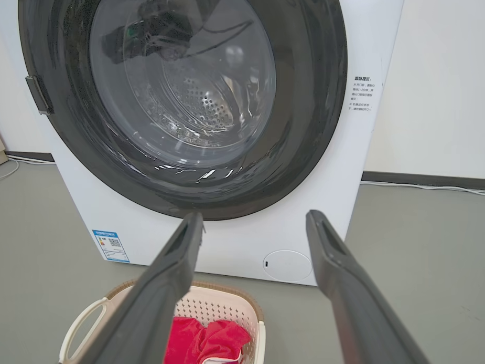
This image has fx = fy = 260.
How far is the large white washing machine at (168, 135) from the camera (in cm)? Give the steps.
Actual size: about 62.0 cm
Opposite edges: (45, 135), (370, 135)
Size in pixels = 370 - 45 = 325 px
Distance from the camera = focal length * actual size / size in pixels = 260 * 62.0 / 325 = 49.6 cm
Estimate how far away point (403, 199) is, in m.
1.06
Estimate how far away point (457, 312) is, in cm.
63.0
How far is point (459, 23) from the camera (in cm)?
82.5
